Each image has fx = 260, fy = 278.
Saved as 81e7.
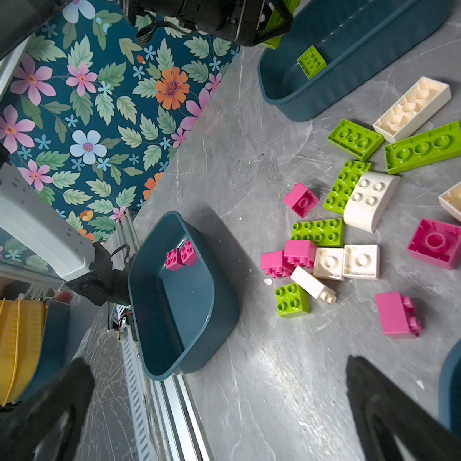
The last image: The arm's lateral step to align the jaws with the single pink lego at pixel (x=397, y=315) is 152 millimetres right.
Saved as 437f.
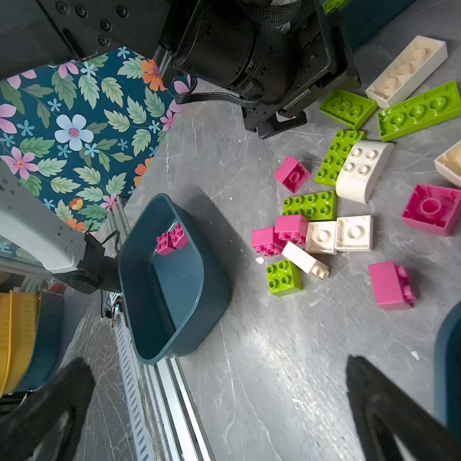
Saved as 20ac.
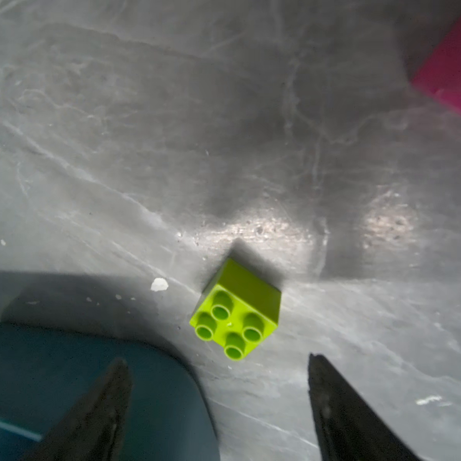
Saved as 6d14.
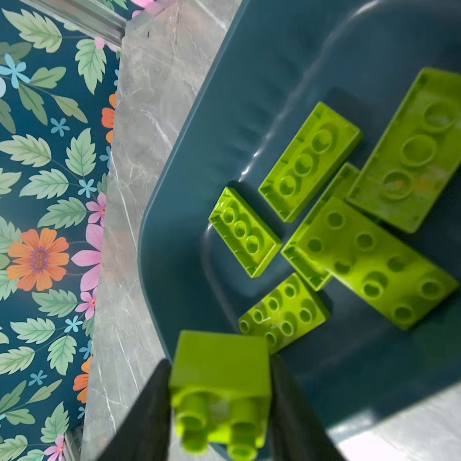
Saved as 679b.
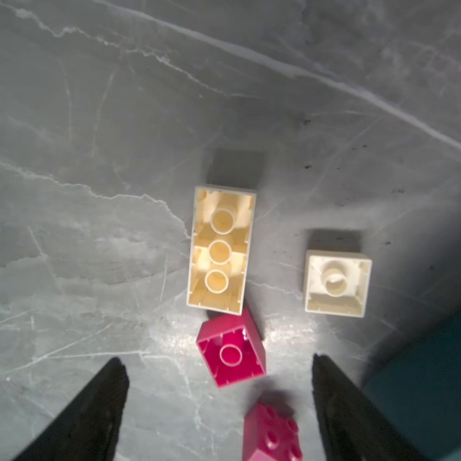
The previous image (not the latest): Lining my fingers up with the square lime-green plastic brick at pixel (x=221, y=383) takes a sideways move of 3 millimetres right.
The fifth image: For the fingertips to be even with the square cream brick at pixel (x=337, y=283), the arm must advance 53 millimetres.
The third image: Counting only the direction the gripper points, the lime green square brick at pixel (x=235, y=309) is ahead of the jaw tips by 24 millimetres.
